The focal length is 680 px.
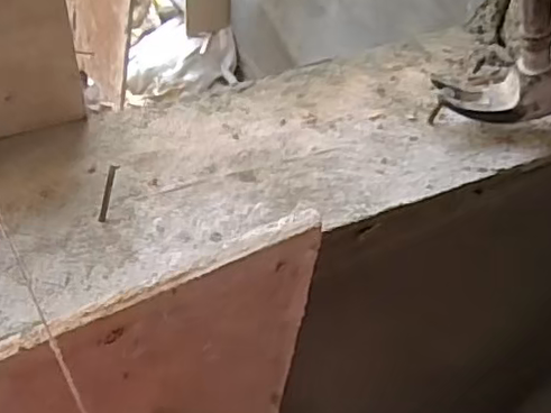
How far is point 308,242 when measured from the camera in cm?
28.2

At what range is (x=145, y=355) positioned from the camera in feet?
0.93

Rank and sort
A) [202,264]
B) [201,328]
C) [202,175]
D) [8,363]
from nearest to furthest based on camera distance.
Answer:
[8,363], [202,264], [201,328], [202,175]

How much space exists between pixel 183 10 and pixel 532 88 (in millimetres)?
978

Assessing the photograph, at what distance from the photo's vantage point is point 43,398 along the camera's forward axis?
26.8cm

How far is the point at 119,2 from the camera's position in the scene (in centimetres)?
100.7

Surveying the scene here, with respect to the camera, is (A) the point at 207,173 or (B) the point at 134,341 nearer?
(B) the point at 134,341

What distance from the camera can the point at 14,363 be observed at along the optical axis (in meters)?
0.24

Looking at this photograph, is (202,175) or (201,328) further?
(202,175)

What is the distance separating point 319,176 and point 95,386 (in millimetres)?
145

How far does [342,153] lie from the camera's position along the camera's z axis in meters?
0.36

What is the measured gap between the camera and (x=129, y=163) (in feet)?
1.07

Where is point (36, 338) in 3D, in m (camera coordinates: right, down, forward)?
(-0.086, 0.048, 0.236)

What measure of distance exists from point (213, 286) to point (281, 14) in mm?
855

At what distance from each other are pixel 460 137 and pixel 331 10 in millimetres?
592

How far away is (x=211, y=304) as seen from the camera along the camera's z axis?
0.924 ft

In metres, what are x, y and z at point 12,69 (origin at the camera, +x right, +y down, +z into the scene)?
(-0.124, -0.065, 0.308)

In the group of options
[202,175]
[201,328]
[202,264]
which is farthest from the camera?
[202,175]

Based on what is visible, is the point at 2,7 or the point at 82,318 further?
the point at 2,7

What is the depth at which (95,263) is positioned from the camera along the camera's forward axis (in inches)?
11.00

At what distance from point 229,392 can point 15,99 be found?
0.19 metres

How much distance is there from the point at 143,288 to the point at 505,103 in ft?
0.73

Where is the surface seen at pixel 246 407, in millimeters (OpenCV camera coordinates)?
(-18, 118, 399)
